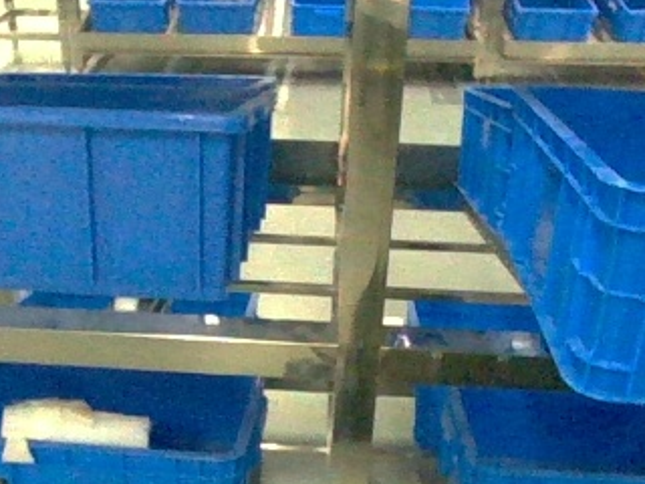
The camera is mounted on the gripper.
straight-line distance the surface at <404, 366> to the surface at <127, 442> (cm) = 40.8
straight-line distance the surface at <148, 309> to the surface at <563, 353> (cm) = 37.5
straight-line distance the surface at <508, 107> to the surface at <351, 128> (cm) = 37.3
